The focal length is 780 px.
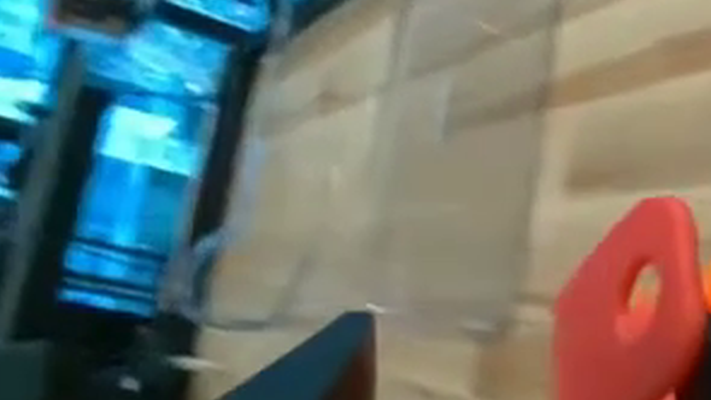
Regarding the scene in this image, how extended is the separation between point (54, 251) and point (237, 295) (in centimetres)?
51.6

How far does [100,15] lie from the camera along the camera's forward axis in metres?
2.75

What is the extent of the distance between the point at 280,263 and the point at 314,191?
7.1 cm

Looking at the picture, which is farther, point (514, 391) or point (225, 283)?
point (225, 283)

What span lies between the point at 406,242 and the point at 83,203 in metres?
0.87

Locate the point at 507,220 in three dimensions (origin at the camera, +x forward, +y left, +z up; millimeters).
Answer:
(361, -72, -10)

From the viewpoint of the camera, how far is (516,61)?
0.39m

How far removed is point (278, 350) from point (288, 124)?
21.1cm

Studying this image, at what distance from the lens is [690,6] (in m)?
0.29

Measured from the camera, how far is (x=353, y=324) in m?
0.10

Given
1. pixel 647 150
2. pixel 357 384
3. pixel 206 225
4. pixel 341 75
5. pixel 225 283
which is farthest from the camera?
pixel 206 225

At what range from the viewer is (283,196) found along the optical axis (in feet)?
2.19

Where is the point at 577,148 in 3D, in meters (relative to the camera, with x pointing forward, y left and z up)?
(0.329, -0.096, 0.022)

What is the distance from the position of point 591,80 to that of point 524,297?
100 millimetres

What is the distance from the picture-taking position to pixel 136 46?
3.05 metres

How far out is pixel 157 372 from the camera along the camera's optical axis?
0.78 meters

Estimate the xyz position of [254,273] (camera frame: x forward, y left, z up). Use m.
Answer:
(0.682, 0.084, -0.063)

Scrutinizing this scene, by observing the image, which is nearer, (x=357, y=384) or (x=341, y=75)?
(x=357, y=384)

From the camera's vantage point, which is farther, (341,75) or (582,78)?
(341,75)

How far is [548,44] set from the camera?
14.49 inches

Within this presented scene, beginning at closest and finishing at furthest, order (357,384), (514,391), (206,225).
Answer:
(357,384) → (514,391) → (206,225)

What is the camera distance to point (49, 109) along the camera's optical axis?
1251 mm

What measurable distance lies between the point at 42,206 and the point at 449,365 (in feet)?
2.93
